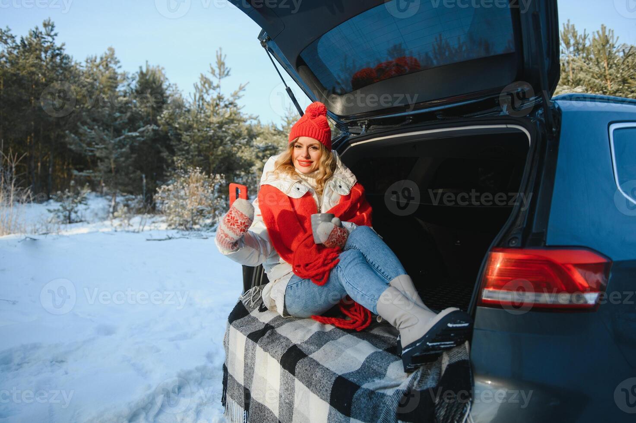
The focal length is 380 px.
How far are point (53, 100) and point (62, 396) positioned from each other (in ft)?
55.7

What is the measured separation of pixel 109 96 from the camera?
575 inches

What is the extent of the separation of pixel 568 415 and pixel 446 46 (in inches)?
54.0

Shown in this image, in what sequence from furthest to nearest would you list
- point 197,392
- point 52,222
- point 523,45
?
point 52,222
point 197,392
point 523,45

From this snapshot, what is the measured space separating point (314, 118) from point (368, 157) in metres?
0.76

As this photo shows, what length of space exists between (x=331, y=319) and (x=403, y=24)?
1269mm

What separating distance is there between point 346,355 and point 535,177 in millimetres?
858

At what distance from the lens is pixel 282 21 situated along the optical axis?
1.74 meters

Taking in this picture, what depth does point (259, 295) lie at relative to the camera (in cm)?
190

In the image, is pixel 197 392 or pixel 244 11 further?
pixel 197 392

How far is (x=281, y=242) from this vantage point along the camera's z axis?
177 cm

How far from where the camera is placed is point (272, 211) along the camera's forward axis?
1.81 meters

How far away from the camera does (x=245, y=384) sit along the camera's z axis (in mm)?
1602

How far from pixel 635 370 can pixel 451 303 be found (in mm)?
1030

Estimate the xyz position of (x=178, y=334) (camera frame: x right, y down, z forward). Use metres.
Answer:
(-1.00, 0.88, 2.74)

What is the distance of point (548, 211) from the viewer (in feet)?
3.66

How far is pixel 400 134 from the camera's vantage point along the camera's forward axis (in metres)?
2.05

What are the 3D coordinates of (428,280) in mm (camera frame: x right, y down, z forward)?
(753, 474, 2621)

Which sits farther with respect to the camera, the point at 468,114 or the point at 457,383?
the point at 468,114

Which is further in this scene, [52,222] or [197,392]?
[52,222]

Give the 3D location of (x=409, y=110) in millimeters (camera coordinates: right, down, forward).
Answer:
(452, -500, 1894)

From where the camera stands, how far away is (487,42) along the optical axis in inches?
58.3

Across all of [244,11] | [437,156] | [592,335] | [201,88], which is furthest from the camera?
[201,88]
